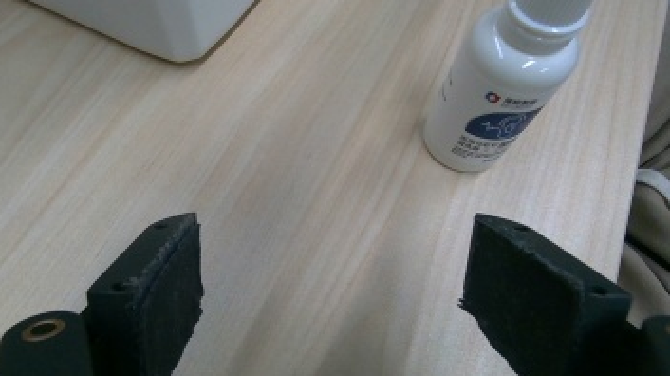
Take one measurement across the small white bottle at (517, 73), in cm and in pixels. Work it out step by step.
True size ≈ 2.9 cm
Edge pixels: (469, 31), (548, 99)
Apparent size = √((548 − 469)² + (99 − 31)²) = 104 px
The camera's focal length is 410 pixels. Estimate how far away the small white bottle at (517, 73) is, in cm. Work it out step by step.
Distance from the camera = focal length × true size / apparent size = 410 × 2.9 / 104 = 11.4 cm
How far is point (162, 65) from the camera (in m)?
0.18
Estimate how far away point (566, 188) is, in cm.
15.6
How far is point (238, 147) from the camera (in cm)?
16.1
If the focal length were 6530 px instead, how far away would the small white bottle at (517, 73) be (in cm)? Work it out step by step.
Distance from the camera = focal length × true size / apparent size = 6530 × 2.9 / 104 = 182.1 cm
